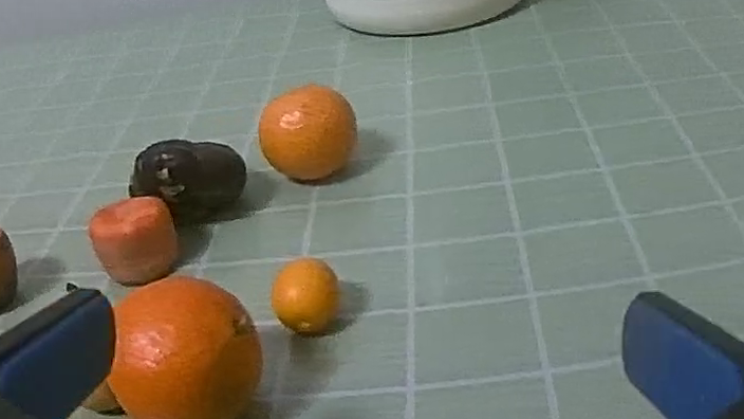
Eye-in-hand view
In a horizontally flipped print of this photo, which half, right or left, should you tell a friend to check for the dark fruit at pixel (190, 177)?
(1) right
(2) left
(1) right

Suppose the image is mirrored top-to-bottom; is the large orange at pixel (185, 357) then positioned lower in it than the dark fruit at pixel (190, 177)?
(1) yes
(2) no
(2) no

